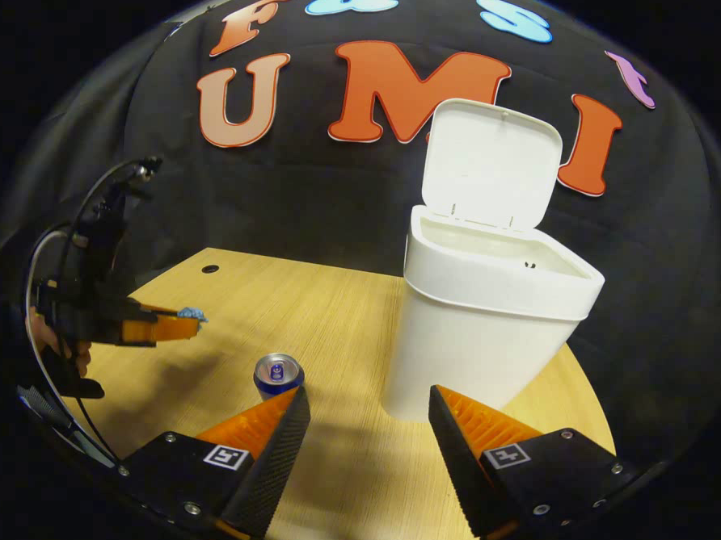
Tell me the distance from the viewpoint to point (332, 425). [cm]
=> I'd estimate 29.5 centimeters.
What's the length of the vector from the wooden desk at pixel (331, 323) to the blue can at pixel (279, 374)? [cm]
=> About 25.5 centimeters apart.
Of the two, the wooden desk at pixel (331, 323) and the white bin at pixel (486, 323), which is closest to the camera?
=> The white bin.
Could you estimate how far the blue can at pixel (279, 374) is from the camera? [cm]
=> Its depth is about 25.8 centimeters.
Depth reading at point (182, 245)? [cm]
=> It's roughly 71.8 centimeters from the lens.
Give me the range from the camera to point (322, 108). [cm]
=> About 44.3 centimeters from the camera.
